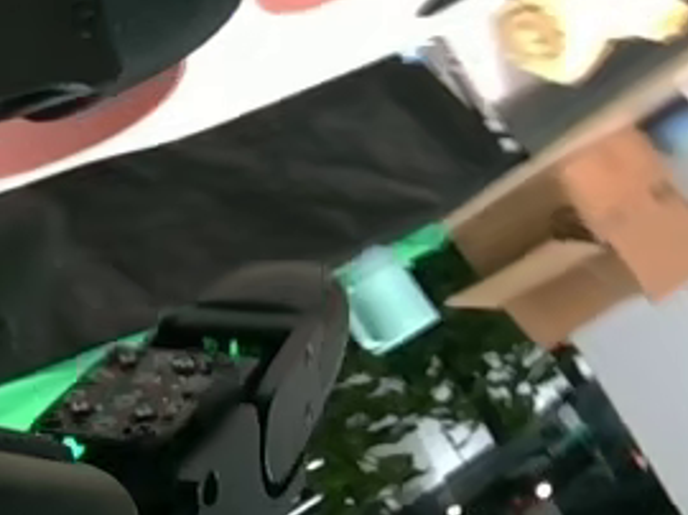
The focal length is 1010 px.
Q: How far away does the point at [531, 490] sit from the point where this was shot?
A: approximately 5.29 meters
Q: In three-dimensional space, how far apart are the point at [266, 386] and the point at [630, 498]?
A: approximately 5.32 meters
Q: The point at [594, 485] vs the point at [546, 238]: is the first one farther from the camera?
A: yes
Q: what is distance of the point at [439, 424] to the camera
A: approximately 4.11 meters
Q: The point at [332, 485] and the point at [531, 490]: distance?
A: approximately 1.65 meters
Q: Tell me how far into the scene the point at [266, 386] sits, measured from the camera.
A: approximately 0.13 meters
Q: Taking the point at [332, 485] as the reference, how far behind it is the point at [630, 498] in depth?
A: approximately 1.16 meters
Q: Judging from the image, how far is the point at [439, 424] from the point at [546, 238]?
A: approximately 2.24 meters
